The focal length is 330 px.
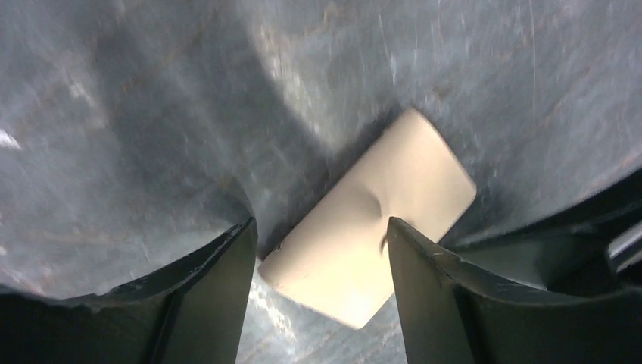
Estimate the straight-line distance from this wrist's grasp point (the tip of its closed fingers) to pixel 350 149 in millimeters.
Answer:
37

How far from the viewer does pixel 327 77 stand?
0.131 meters

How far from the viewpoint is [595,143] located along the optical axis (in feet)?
0.779

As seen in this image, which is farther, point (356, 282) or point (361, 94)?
point (356, 282)

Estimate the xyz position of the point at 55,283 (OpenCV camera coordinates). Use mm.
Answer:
(-106, 39, 127)

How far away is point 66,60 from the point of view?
0.096 m

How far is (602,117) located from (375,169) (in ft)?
0.625

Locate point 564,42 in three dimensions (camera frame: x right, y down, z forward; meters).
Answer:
(0.129, -0.077, 0.176)

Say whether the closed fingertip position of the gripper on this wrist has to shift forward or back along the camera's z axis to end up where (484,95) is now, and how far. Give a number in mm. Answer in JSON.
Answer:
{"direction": "forward", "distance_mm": 21}

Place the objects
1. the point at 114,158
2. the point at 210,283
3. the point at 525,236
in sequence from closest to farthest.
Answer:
1. the point at 210,283
2. the point at 114,158
3. the point at 525,236

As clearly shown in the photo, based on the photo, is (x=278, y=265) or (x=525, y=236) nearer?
(x=278, y=265)

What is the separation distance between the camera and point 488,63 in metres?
0.161

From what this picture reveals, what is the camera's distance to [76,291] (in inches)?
5.18

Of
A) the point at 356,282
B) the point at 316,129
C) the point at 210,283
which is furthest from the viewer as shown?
the point at 356,282

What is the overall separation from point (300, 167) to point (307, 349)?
0.134 metres

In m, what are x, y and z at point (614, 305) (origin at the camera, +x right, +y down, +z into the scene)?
(0.032, 0.014, 0.037)

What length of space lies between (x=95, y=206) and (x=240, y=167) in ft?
0.176

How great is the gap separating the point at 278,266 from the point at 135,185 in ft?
0.223

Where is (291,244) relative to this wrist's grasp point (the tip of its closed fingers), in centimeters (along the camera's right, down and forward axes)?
(-1.4, 1.0, 0.2)

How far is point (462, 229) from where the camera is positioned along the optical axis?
0.220 meters

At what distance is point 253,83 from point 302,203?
60 millimetres

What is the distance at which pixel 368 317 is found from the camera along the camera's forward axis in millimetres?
179

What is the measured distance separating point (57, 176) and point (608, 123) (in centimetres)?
31.9

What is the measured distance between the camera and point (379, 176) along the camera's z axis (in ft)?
0.488

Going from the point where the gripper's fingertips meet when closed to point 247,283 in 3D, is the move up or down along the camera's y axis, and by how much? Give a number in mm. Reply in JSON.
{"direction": "down", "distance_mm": 20}

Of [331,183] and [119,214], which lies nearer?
[119,214]

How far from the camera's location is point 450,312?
0.075m
